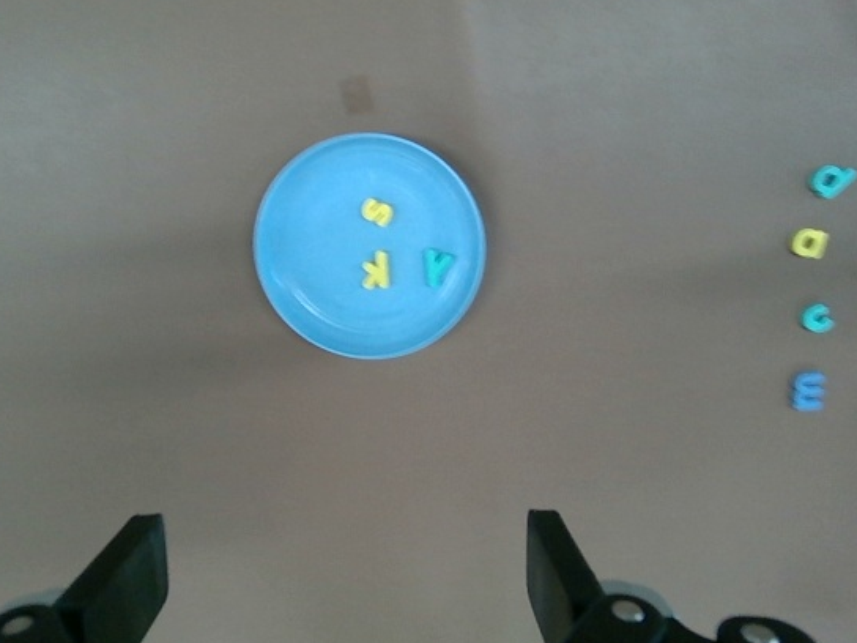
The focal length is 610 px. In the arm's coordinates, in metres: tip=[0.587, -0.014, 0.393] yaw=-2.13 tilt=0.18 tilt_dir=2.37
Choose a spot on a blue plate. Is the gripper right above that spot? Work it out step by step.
Blue plate: pixel (370, 230)
Where the gripper would land: (392, 245)
Gap right in the picture ≈ -0.019 m
Gap up in the picture ≈ 0.014 m
Picture right, in the arm's axes = (cos(yaw), sin(yaw)) = (cos(-2.13), sin(-2.13)) = (-0.531, -0.848)
Picture up, in the arm's axes = (-sin(yaw), cos(yaw)) = (0.848, -0.531)
Move = gap right * picture right + gap up * picture up = -0.019 * (-0.531, -0.848) + 0.014 * (0.848, -0.531) = (0.022, 0.009) m
Goal = tip + move = (0.587, -0.014) + (0.022, 0.009) = (0.609, -0.005) m
Distance to move = sqrt(0.022^2 + 0.009^2) = 0.024 m
Lined up (within 0.02 m)? 0.024 >= 0.02, so no
